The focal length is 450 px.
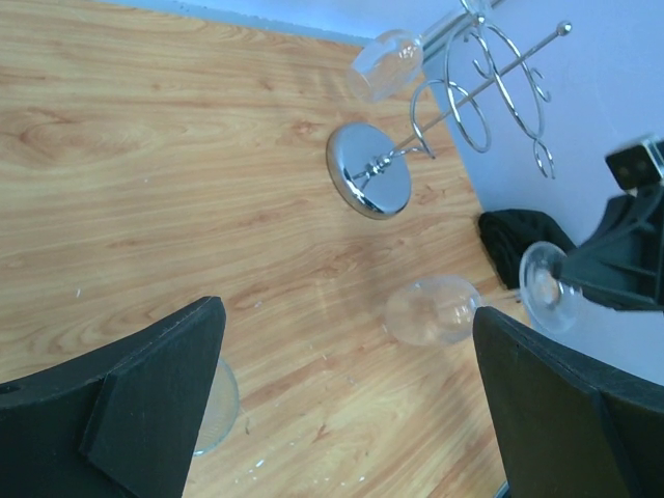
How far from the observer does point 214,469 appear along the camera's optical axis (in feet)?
1.274

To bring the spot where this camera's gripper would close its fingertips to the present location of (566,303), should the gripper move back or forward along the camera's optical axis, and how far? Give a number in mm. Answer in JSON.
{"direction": "forward", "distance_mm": 182}

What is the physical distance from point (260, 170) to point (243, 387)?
0.245 meters

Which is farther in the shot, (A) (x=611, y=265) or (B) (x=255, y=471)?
(B) (x=255, y=471)

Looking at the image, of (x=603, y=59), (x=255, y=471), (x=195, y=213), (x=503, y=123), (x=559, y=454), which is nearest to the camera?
(x=559, y=454)

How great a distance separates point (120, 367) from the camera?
0.087m

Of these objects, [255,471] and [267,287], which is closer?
[255,471]

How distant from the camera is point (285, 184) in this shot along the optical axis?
1.794 feet

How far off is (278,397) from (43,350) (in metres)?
0.209

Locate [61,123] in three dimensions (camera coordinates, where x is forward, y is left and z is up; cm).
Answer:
(40.6, 24.1, 11.2)

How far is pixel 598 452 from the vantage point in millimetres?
71

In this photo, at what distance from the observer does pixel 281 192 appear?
0.538m

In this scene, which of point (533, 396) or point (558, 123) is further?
point (558, 123)

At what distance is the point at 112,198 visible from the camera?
413 mm

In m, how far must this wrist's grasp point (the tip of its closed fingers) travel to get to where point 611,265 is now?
0.282

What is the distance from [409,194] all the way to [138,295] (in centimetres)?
40.7

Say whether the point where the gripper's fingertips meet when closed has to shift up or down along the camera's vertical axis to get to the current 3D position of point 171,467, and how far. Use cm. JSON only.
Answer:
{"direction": "down", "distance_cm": 3.3}

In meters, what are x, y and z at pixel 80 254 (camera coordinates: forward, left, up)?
(0.380, 0.210, -0.005)

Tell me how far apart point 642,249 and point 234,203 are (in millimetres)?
385

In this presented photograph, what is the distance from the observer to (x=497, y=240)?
763 millimetres

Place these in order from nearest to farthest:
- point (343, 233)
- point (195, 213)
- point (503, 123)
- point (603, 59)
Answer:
point (195, 213) → point (343, 233) → point (603, 59) → point (503, 123)

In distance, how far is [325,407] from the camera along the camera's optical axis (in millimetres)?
477

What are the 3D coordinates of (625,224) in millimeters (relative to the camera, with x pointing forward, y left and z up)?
(347, -235, 20)

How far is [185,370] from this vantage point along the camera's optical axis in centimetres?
11.6

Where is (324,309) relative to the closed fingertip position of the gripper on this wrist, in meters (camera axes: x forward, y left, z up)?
(0.372, 0.014, -0.050)

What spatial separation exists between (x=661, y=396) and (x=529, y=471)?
0.038 m

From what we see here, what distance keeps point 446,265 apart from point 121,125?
483 mm
